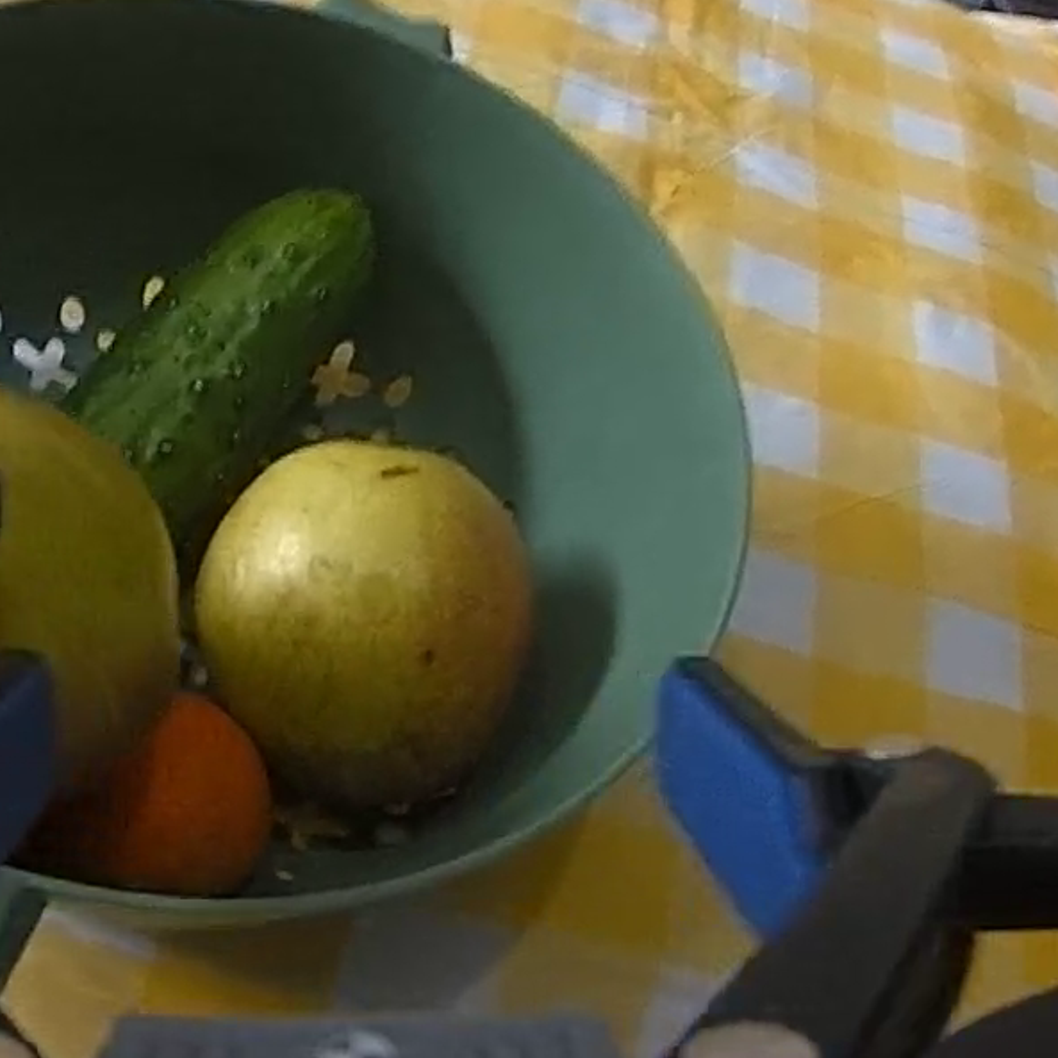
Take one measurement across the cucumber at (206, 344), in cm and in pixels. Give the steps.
Actual size ≈ 3.5 cm
Endpoints: (152, 307), (295, 406)
Size in pixels = √((295 - 152)² + (406 - 307)²) = 174 px
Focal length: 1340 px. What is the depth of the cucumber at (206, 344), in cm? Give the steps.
Depth = focal length × actual size / size in pixels = 1340 × 3.5 / 174 = 27.0 cm
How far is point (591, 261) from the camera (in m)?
0.272
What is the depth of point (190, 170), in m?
0.298
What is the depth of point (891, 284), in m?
0.394
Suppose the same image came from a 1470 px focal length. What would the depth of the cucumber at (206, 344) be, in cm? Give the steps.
Depth = focal length × actual size / size in pixels = 1470 × 3.5 / 174 = 29.6 cm
